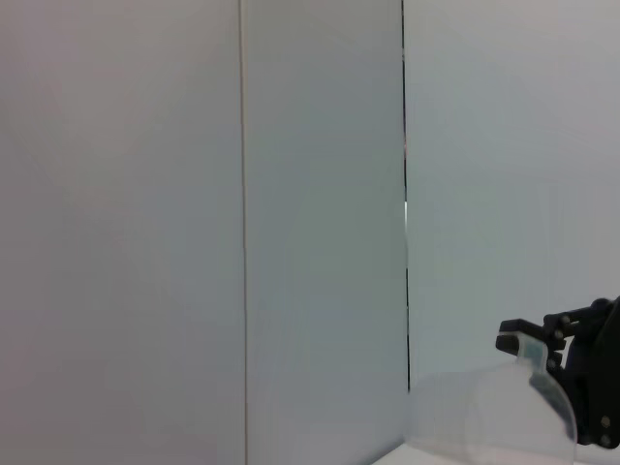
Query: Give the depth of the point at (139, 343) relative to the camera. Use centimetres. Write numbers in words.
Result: fifty-one centimetres
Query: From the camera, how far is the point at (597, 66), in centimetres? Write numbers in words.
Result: seventy-nine centimetres
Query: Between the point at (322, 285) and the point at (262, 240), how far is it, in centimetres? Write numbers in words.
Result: thirteen centimetres
